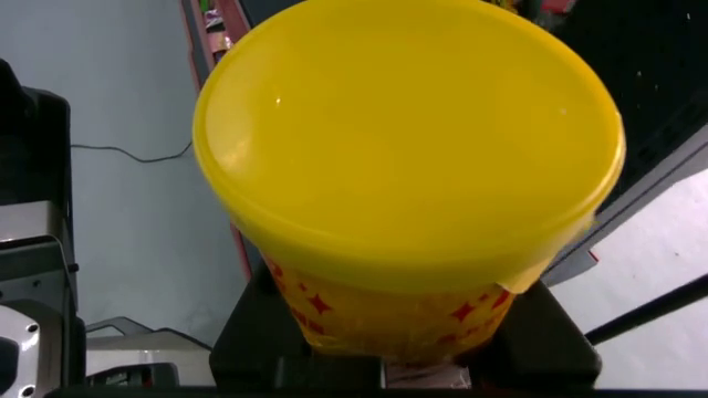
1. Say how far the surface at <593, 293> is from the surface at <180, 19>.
Just about 223.7 centimetres.
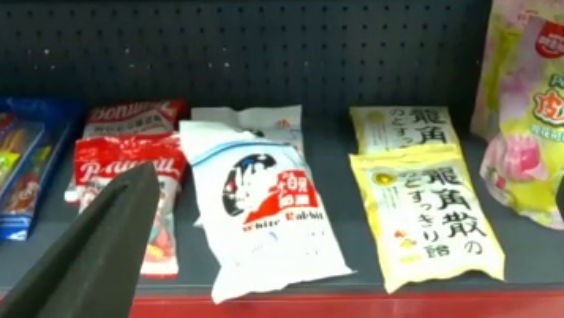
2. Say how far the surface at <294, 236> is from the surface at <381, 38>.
Just about 26.0 centimetres.
